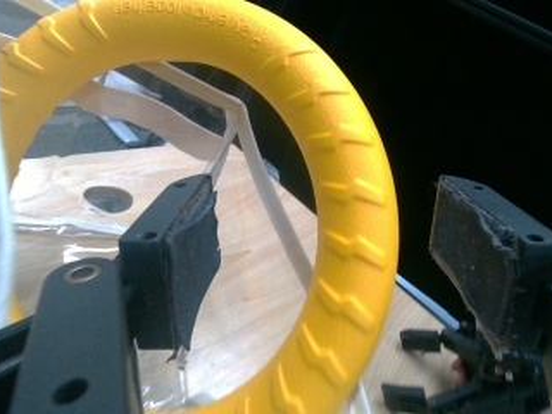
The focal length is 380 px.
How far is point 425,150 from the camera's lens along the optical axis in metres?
1.133

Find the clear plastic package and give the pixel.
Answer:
(268, 199)

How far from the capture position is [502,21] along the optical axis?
3.027 ft

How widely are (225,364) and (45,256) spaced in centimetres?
18.0

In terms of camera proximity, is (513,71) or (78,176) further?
(513,71)

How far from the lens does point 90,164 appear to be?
455 mm

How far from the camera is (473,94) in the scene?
1014 millimetres

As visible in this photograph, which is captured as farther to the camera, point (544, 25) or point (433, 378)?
point (544, 25)

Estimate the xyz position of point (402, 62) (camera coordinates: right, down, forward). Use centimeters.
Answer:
(39.1, -44.3, 112.4)

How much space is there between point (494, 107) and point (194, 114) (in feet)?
3.240

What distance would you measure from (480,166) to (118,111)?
41.19 inches

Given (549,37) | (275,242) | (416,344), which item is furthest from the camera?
(549,37)

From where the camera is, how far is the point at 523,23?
35.21 inches

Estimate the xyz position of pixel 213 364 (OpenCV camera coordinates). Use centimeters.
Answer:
(-5.2, 13.1, 31.4)

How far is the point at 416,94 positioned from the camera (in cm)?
111.6

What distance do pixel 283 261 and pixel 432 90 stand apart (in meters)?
0.883

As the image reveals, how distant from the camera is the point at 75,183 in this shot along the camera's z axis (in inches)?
16.57

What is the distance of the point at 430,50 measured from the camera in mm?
1062

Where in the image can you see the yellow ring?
[342,216]
